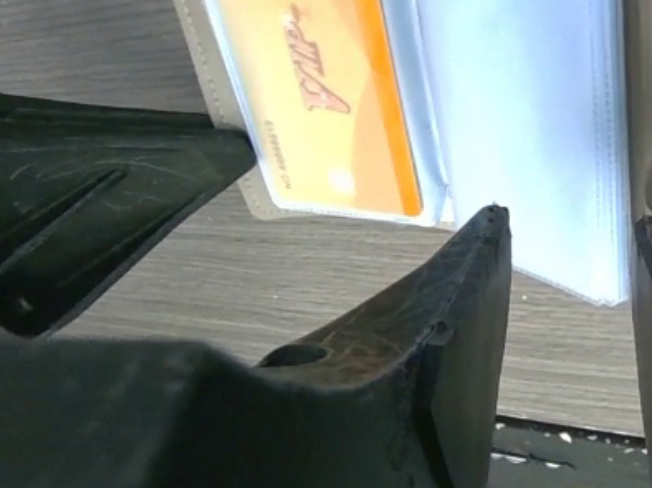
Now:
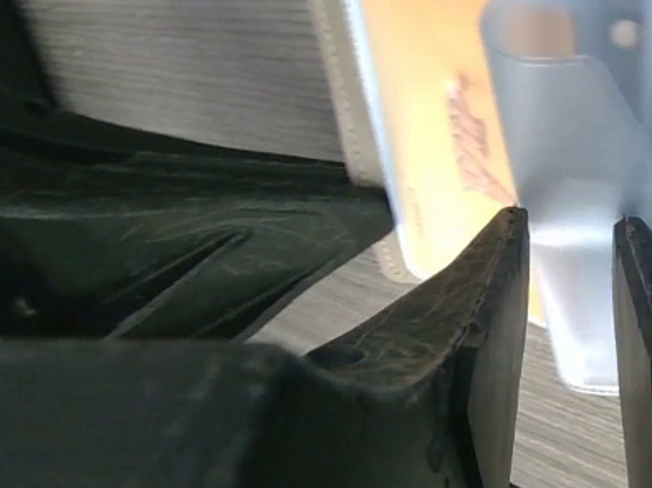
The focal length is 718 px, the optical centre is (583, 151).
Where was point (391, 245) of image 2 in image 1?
[254, 179]
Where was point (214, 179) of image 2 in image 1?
[95, 118]
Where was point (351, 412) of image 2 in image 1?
on the gripper
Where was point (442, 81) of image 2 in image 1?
[279, 17]
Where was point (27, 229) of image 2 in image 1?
out of view
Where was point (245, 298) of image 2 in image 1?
[128, 232]
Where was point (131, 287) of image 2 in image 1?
[26, 215]
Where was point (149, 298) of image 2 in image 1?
[44, 224]
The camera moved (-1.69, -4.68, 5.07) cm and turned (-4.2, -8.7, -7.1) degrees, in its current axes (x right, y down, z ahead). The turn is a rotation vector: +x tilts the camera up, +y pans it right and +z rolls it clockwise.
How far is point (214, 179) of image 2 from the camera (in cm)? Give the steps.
Match in image 1: (95, 118)
Lens distortion: small
Corrected for the turn = (95, 118) rotated by (4.2, 8.7, 7.1) degrees = (247, 21)
Shift in y = 21 - 179 = -158 px
Pixels from centre = 21 - 151 = -130 px
Depth = (focal length * move down - pixels from centre * move ahead) / shift = (718 * (-4.68) - (-130) * 5.07) / (-158) = (-3360.24 - (-659.1)) / (-158) = -2701.14 / (-158) = 17.1 cm
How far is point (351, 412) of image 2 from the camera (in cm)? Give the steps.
Match in image 1: it moves with the camera, so can't triangulate
Depth ~ 4.4 cm
